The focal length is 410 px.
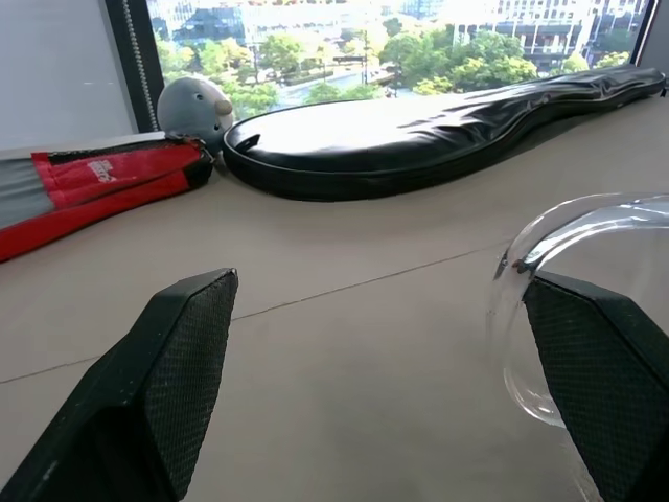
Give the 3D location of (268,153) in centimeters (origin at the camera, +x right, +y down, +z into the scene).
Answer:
(-5.7, -7.7, 31.6)

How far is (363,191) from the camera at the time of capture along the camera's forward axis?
0.970 feet

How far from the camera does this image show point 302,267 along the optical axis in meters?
0.221

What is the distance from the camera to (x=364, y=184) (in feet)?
0.964

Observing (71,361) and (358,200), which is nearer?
(71,361)

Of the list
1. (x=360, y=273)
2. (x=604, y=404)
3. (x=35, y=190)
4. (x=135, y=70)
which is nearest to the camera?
(x=604, y=404)

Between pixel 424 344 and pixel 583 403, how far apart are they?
0.292 feet

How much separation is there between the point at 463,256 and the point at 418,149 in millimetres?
127

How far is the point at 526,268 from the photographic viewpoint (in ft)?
0.330

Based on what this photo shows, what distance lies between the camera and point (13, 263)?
23.1 cm

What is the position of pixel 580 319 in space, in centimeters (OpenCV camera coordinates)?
(4.4, 1.2, 7.7)

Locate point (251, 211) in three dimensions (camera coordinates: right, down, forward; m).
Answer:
(-0.063, -0.029, 0.286)

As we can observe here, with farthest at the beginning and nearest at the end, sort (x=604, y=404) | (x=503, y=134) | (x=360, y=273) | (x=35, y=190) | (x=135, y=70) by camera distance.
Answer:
1. (x=135, y=70)
2. (x=503, y=134)
3. (x=35, y=190)
4. (x=360, y=273)
5. (x=604, y=404)

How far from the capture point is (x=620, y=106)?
0.522 m

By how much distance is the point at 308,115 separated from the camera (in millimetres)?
426

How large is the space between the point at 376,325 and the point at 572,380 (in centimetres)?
10.3

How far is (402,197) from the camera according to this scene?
11.93 inches

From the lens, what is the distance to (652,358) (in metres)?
0.062

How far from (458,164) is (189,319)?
29.1 cm

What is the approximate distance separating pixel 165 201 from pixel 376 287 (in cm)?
18.7

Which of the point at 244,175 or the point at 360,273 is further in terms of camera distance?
the point at 244,175

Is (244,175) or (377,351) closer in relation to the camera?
(377,351)
